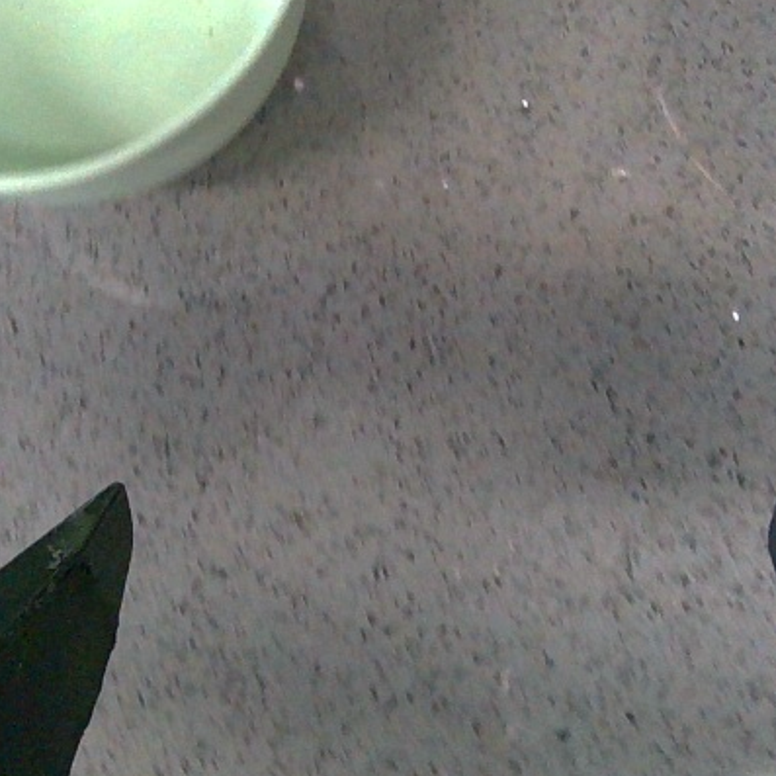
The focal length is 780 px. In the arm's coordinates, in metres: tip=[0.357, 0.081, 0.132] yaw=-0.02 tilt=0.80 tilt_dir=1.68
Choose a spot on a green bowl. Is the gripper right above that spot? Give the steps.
Green bowl: at (43, 26)
Where the gripper would land: (446, 525)
Gap right in the image ≈ -0.123 m
Gap up in the image ≈ 0.149 m
Image right, in the arm's axes = (cos(yaw), sin(yaw)) = (cos(-0.02), sin(-0.02)) = (1.000, -0.020)
Image up, in the arm's axes = (-sin(yaw), cos(yaw)) = (0.020, 1.000)
Move = gap right · image right + gap up · image up = -0.123 · (1.000, -0.020) + 0.149 · (0.020, 1.000) = (-0.120, 0.151) m
Goal = tip + move = (0.357, 0.081) + (-0.120, 0.151) = (0.237, 0.232) m
Length of the move = √((-0.120)² + 0.151²) = 0.193 m
Lined up (within 0.02 m)? 0.193 ≥ 0.02, so no
